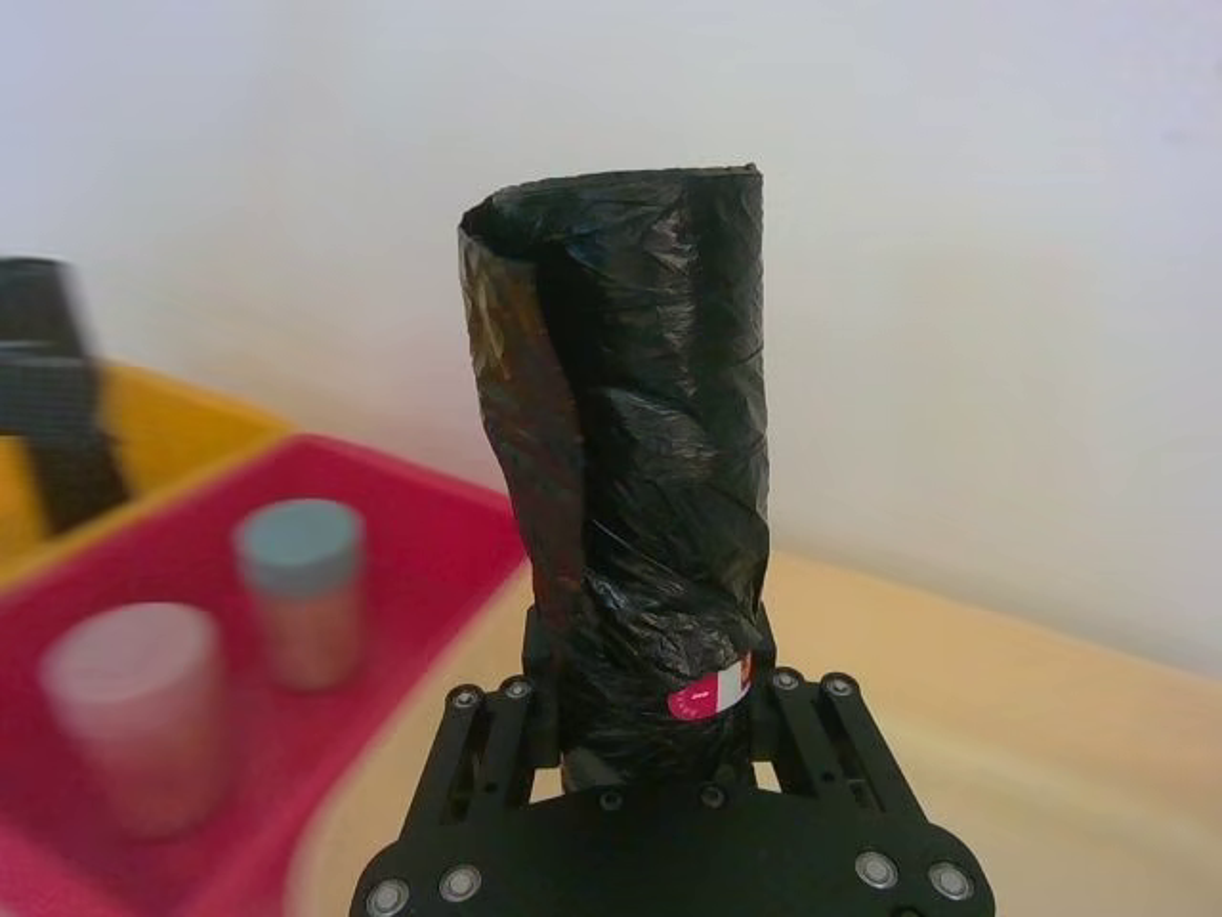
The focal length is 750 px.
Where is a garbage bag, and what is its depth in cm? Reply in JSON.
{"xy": [608, 285], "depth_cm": 9.5}
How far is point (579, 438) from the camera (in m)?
0.109
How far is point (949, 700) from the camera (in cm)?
32.0
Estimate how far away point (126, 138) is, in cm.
49.6
